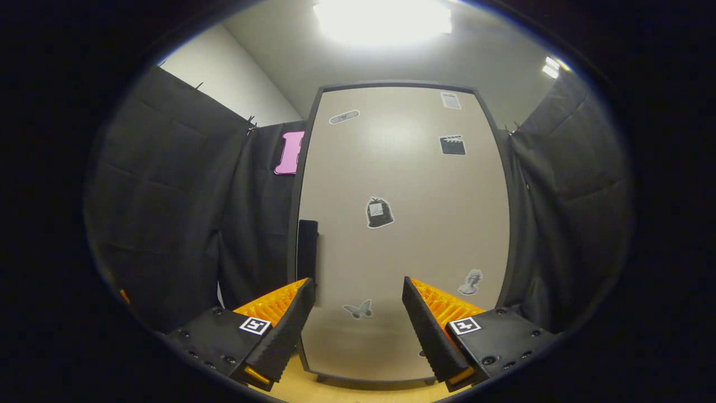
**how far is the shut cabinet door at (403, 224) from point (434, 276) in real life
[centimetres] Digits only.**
10.7

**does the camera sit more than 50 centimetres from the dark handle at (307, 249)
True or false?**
False

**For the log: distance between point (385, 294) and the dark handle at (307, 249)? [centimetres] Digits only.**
14.7

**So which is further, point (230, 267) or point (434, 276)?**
point (230, 267)

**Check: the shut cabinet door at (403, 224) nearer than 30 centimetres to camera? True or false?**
True

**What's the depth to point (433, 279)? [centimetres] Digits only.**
23.5

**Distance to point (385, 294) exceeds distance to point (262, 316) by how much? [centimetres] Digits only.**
17.1

